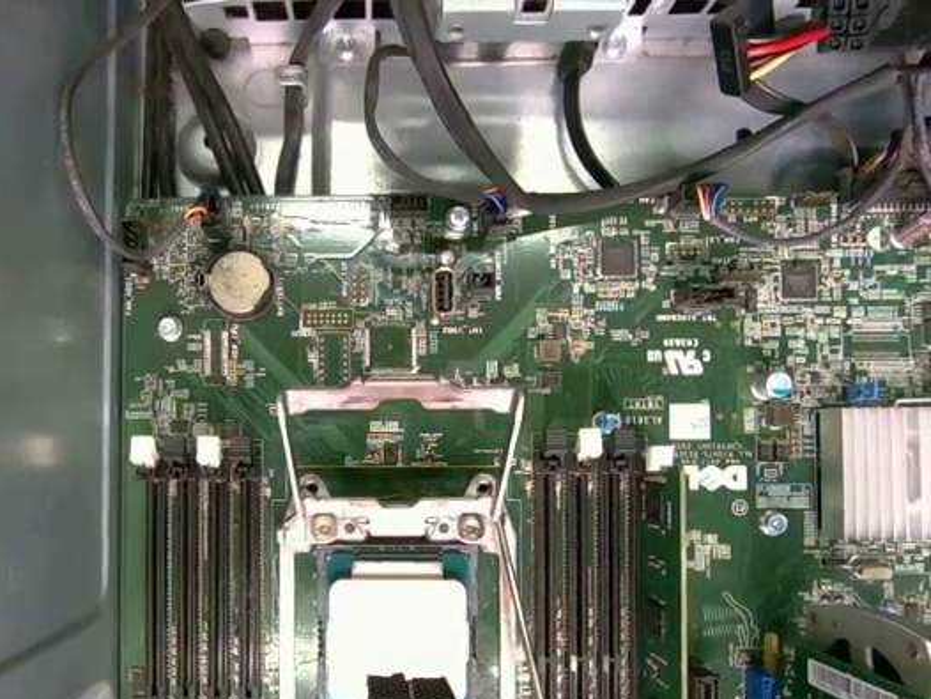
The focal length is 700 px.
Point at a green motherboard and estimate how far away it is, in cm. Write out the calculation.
Position in the image: (402, 406)
Opposite edges: (123, 510), (824, 526)
Span in pixels = √((824 - 123)² + (526 - 510)²) = 701 px
Real span ≈ 22.6 cm
Depth = focal length · real span / span in pixels = 700 · 22.6 / 701 = 22.6 cm
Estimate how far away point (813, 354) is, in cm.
22.4
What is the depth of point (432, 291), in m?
0.219
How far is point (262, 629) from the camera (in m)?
0.226
